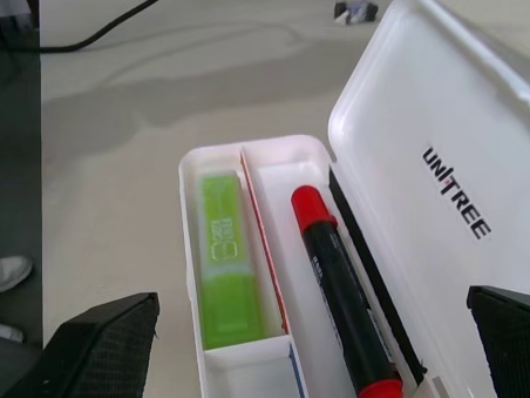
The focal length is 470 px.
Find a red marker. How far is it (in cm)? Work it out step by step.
Pixel: (344, 296)
Edge pixels: (326, 304), (362, 290)
Size in the image = sqrt((362 - 326)^2 + (304 - 290)^2) = 39 px
True size: about 1.7 cm
Depth = focal length * true size / size in the image = 470 * 1.7 / 39 = 20.5 cm
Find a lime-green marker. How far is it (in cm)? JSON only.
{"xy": [223, 257], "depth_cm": 22.4}
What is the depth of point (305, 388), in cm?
18.5
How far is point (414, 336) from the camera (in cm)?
20.2
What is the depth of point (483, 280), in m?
0.171
